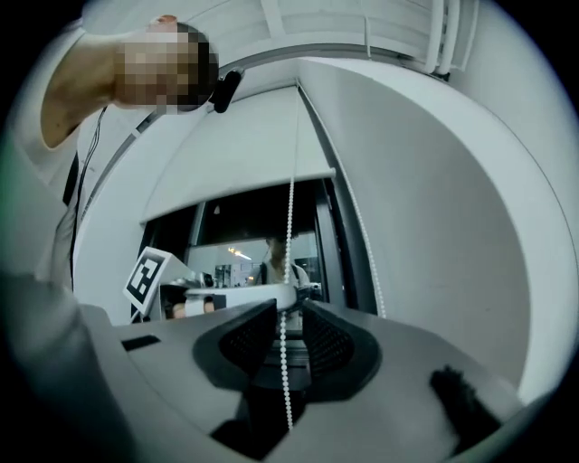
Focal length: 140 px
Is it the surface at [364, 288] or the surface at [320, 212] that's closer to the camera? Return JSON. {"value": "surface at [364, 288]"}
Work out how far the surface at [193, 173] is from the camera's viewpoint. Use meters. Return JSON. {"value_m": 0.422}
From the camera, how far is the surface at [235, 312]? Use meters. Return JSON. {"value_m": 0.076}
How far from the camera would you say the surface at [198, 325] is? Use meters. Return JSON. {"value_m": 0.051}
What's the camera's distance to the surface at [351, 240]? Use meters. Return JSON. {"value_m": 0.260}
